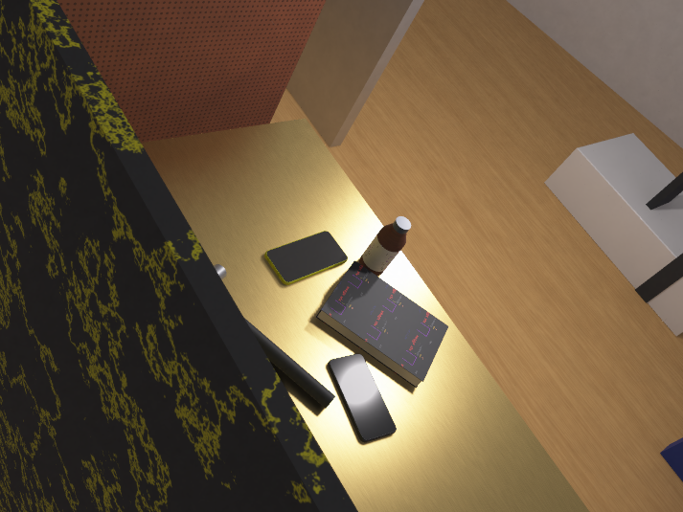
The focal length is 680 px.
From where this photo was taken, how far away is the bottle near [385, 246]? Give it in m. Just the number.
1.215

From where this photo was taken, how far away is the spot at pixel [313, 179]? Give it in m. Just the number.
1.367

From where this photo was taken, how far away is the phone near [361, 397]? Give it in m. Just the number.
1.093

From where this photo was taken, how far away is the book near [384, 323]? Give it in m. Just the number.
1.184

